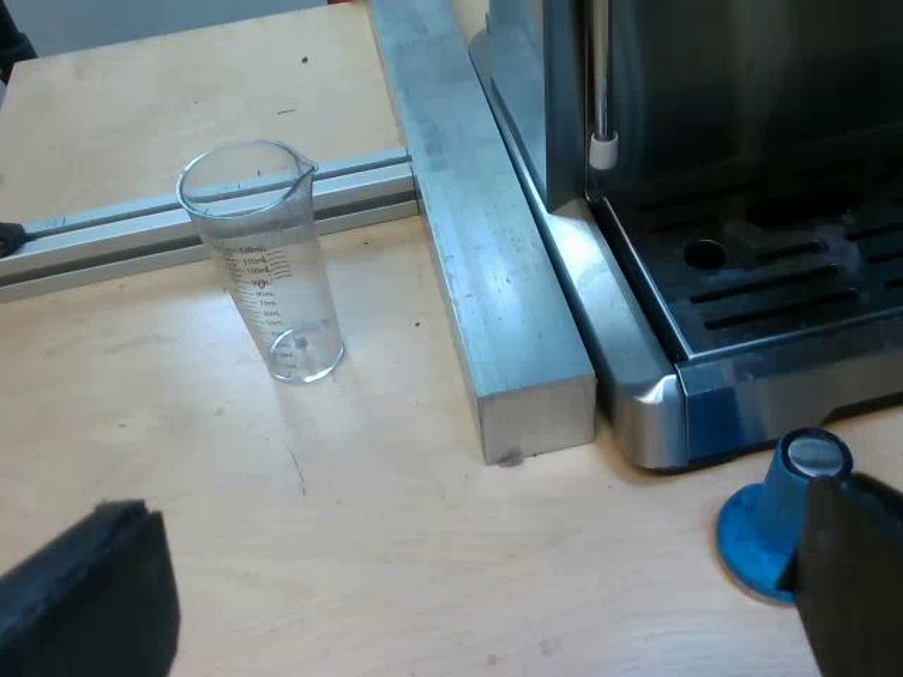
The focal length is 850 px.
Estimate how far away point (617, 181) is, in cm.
41.6
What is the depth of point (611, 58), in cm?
36.3
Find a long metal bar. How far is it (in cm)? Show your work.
Location: (487, 240)
Edge pixels: (430, 235), (529, 209)
Size in pixels = √((529 - 430)² + (235 - 209)²) = 102 px
Real size ≈ 5.1 cm
Distance = focal length · real size / size in pixels = 850 · 5.1 / 102 = 42.5 cm
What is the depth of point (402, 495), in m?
0.387
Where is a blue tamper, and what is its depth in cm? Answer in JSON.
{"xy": [783, 515], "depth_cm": 31.1}
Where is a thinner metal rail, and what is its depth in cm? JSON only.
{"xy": [170, 226], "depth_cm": 48.8}
